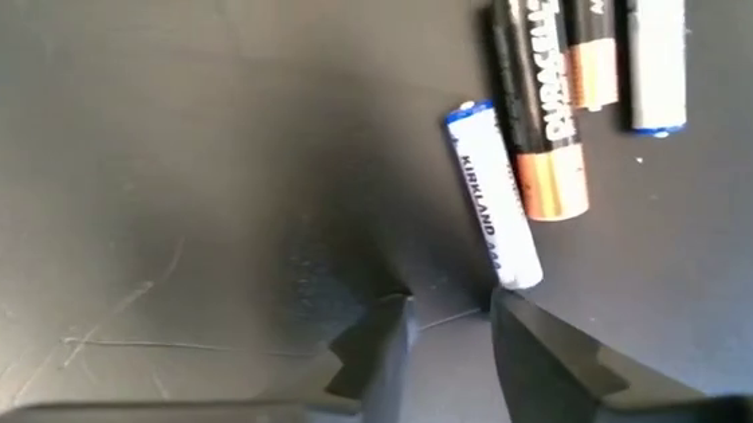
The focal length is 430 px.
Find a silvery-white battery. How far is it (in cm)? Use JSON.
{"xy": [470, 121], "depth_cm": 9.2}
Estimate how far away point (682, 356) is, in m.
0.133
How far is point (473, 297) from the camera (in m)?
0.117
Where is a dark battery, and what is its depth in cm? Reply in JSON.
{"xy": [601, 81], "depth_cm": 9.5}
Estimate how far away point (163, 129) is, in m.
0.097
